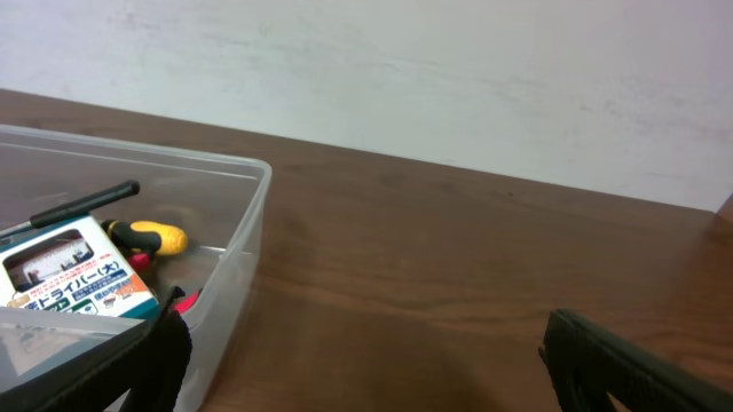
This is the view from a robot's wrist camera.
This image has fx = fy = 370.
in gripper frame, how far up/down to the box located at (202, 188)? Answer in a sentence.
The up/down move of the end effector in its own frame that lines it up with the box located at (202, 188) is 5.4 cm down.
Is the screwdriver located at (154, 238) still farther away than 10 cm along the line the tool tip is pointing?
yes
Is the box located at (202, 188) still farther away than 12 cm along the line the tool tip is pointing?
yes
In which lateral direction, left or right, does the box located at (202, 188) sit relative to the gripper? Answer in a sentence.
For alignment with the box located at (202, 188), the direction of travel is left.
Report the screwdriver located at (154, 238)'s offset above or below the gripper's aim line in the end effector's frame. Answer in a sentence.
The up/down move of the end effector in its own frame that lines it up with the screwdriver located at (154, 238) is 7.9 cm down.
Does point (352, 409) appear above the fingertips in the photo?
No.
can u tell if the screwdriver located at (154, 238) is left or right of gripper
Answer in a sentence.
The screwdriver located at (154, 238) is positioned to the gripper's left.
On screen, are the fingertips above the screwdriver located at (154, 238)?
No.
